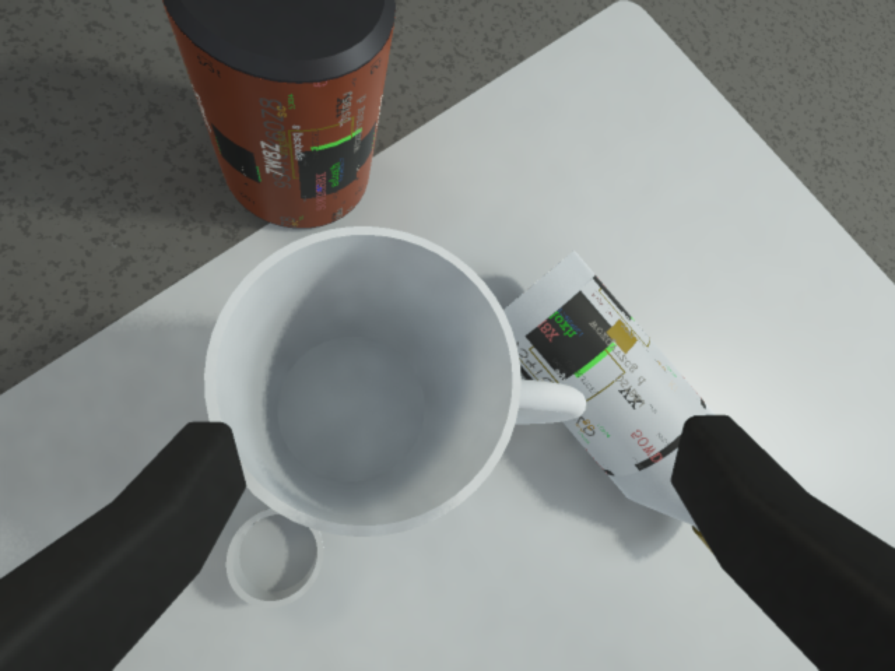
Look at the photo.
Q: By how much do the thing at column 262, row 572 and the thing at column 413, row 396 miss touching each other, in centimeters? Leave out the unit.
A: 1
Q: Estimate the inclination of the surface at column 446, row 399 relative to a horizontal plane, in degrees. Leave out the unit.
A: 84
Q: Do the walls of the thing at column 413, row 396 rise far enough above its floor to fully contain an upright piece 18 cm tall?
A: No.
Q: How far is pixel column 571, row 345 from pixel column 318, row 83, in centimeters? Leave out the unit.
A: 14
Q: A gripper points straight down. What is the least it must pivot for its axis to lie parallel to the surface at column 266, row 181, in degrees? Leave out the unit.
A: 0
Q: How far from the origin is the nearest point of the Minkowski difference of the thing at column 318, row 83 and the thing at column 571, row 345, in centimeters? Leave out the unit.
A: 9
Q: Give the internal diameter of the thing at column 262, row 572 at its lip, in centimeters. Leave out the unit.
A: 3
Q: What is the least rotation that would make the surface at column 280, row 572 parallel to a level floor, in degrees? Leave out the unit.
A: 0
